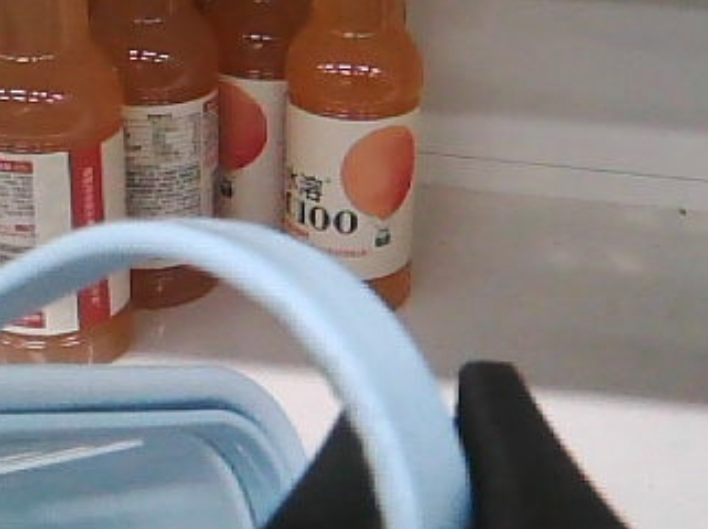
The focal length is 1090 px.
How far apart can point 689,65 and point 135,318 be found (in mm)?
355

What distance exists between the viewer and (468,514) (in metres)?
0.094

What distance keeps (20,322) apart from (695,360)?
307mm

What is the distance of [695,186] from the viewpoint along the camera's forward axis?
664 millimetres

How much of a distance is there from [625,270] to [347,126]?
19.2 cm

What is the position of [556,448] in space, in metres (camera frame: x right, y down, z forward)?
(0.019, 0.017, 0.104)

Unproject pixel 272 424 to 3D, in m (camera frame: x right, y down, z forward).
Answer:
(-0.020, 0.040, 0.282)

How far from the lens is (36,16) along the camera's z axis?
442 mm

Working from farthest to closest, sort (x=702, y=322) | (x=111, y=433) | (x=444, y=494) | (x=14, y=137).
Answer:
(x=702, y=322)
(x=14, y=137)
(x=111, y=433)
(x=444, y=494)

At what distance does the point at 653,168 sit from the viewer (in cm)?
66.6

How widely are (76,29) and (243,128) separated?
108 mm

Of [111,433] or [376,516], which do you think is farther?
[111,433]

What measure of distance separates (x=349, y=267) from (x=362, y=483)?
0.431 meters

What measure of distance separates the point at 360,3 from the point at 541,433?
40.4cm

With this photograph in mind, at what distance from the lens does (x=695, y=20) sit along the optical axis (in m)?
0.618

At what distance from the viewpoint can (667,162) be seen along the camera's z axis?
66.3 cm

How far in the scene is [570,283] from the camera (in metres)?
0.579

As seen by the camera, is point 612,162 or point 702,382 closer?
point 702,382

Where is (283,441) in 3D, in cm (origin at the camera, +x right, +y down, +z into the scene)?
(-1.8, 4.5, 28.5)

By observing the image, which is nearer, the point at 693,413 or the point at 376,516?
the point at 376,516

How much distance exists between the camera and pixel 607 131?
661 millimetres

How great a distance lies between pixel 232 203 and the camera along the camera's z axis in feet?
1.841

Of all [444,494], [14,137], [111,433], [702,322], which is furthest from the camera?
[702,322]
